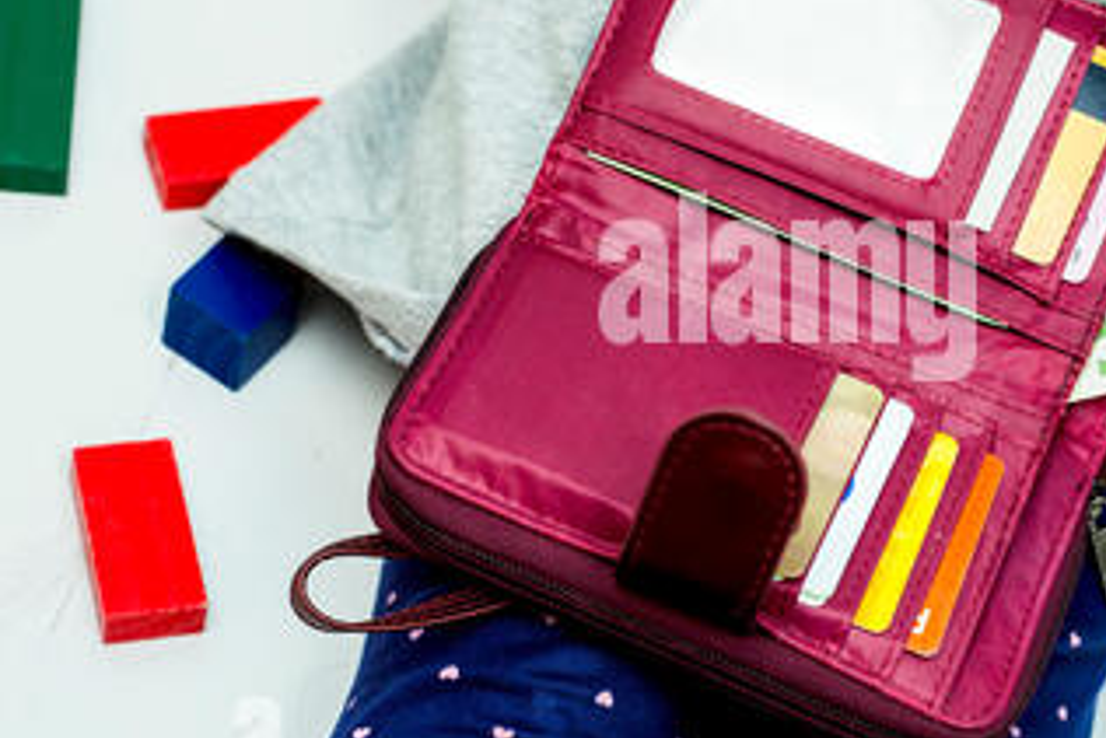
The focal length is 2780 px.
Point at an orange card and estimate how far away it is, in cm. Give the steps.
Pixel: (957, 561)
Edge pixels: (918, 655), (995, 456)
Size in the image = √((995 - 918)² + (655 - 456)²) = 213 px
Physical size ≈ 5.1 cm
Distance = focal length · physical size / size in the image = 2780 · 5.1 / 213 = 66.6 cm
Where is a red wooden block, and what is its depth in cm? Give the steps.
Pixel: (138, 540)
Edge pixels: (117, 445), (159, 634)
Size in the image = √((159 - 117)² + (634 - 445)²) = 194 px
Physical size ≈ 5.1 cm
Distance = focal length · physical size / size in the image = 2780 · 5.1 / 194 = 73.1 cm
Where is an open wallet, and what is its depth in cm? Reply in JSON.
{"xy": [827, 362], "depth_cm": 67.8}
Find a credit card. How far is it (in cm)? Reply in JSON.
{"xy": [1076, 155], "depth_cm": 68.9}
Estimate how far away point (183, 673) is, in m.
0.726
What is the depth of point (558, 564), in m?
0.652
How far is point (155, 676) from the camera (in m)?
0.724
